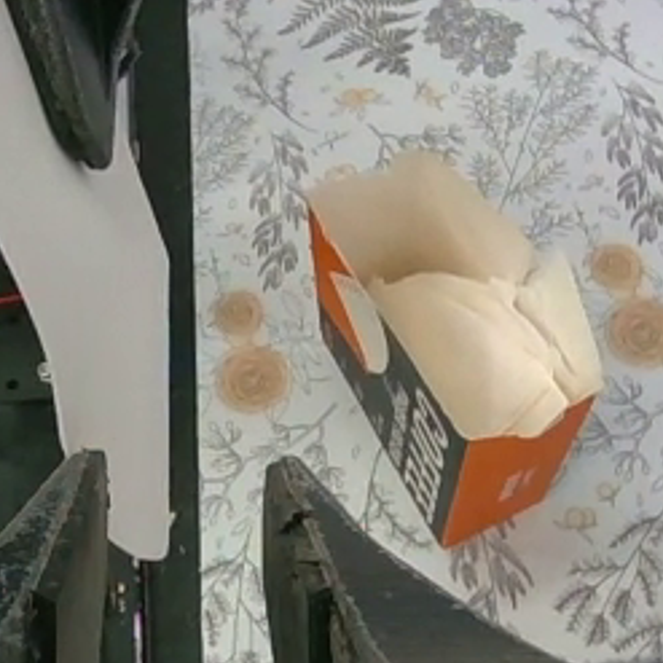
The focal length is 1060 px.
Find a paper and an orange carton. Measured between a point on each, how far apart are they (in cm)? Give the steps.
Paper: pixel (73, 229), depth ≈ 17.1 cm
Orange carton: pixel (420, 264), depth ≈ 49.2 cm
Offset in the image plane ≈ 12.6 cm
Depth offset = 49.2 - 17.1 = 32.1 cm
Total distance = sqrt(offset in the image plane^2 + depth offset^2) = sqrt(12.6^2 + 32.1^2) = 34.5 cm
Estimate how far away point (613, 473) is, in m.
0.51
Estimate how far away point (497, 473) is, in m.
0.43
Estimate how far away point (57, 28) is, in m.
0.17
